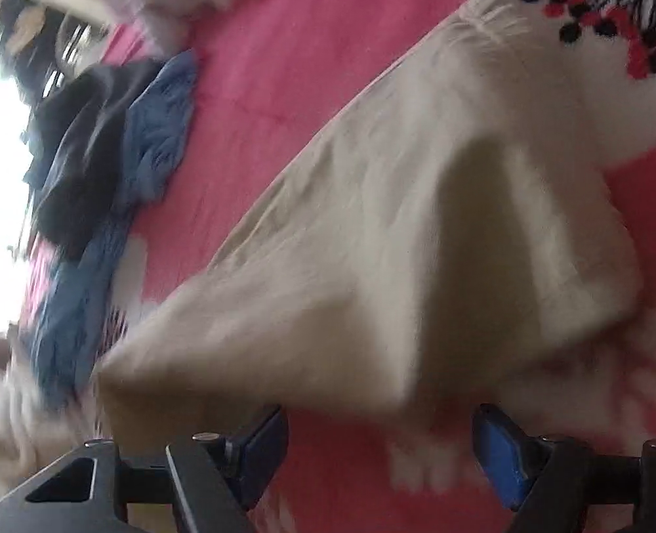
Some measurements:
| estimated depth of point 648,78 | 126 millimeters |
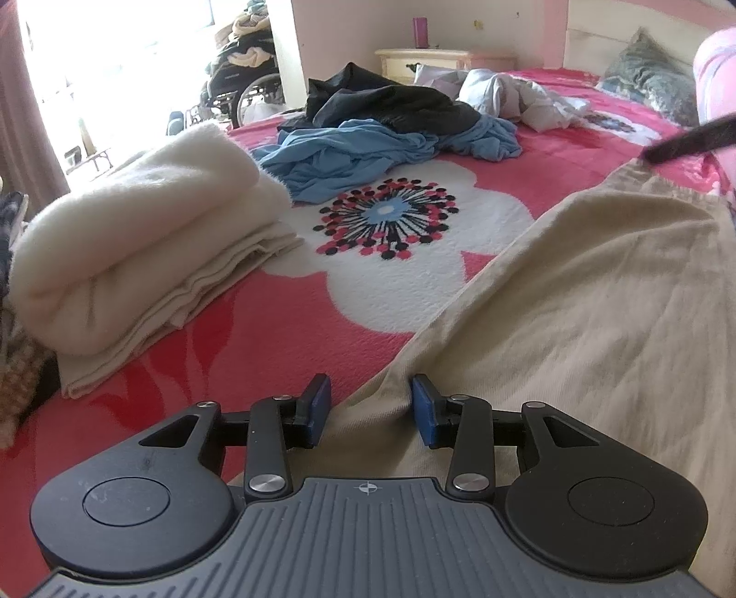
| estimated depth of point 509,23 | 1074 millimeters |
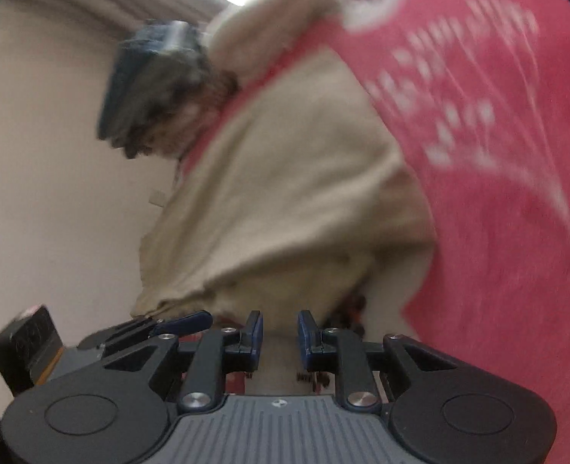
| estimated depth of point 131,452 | 33 millimeters |
